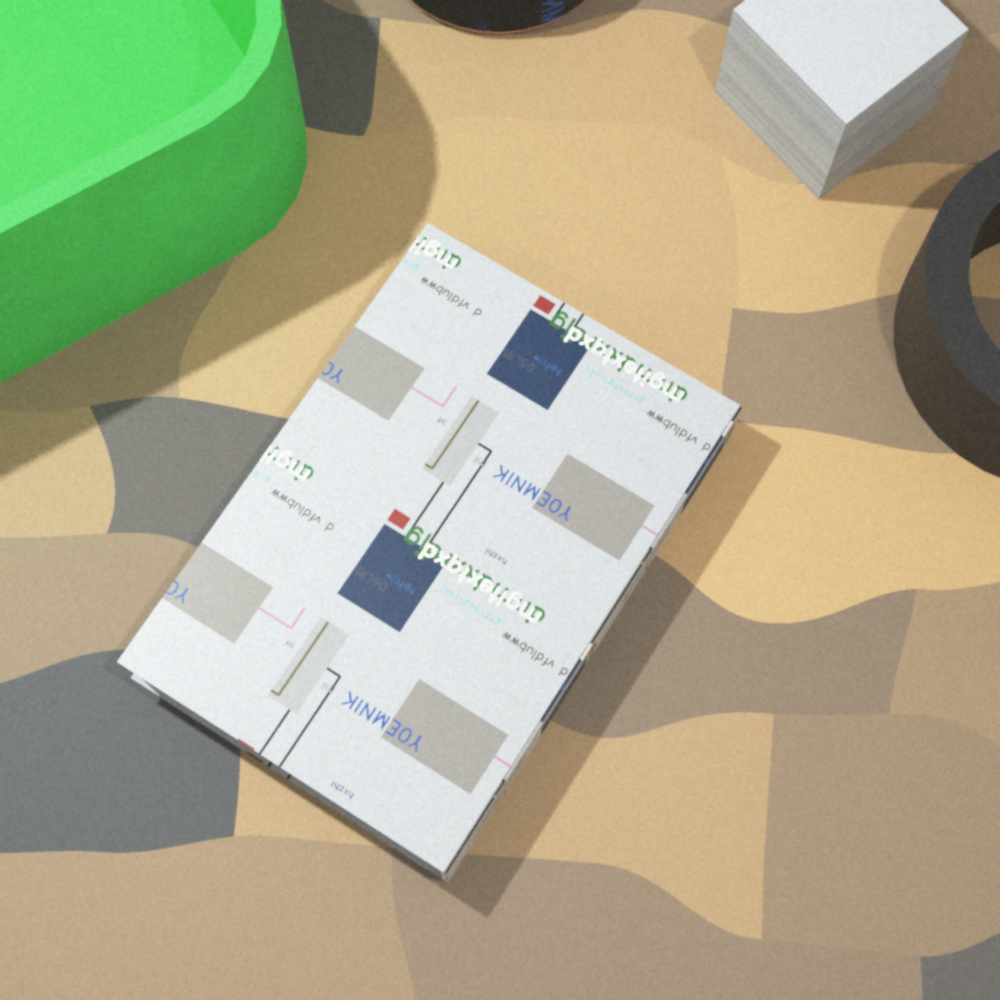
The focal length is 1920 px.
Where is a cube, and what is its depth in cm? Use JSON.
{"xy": [835, 77], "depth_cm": 60.1}
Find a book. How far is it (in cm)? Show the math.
Location: (433, 549)
Edge pixels: (281, 774), (578, 311)
Span in the image = √((578 - 281)² + (774 - 311)²) = 550 px
True span ≈ 17.2 cm
Depth = focal length × true span / span in the image = 1920 × 17.2 / 550 = 60.0 cm
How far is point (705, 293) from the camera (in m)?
0.636
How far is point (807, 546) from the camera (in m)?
0.610
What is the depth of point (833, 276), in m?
0.638
